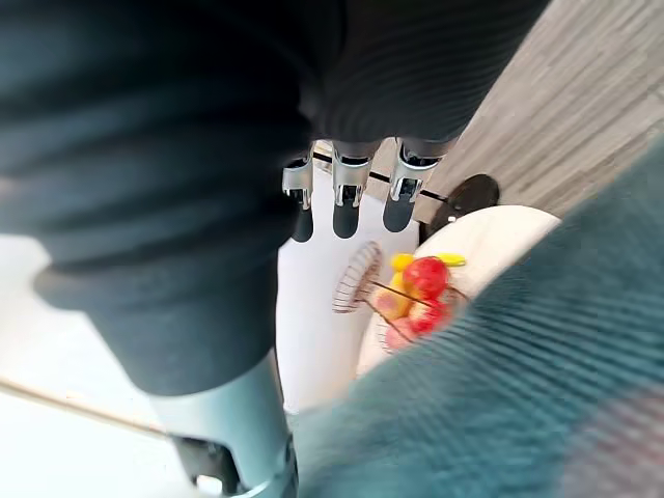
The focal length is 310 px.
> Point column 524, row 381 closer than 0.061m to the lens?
No
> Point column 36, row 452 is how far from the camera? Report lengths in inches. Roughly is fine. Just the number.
23
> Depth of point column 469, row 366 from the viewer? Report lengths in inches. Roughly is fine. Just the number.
4
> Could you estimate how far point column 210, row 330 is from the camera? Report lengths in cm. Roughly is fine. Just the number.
6
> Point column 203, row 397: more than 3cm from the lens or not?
Yes
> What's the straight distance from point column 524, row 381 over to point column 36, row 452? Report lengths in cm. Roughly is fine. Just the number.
83
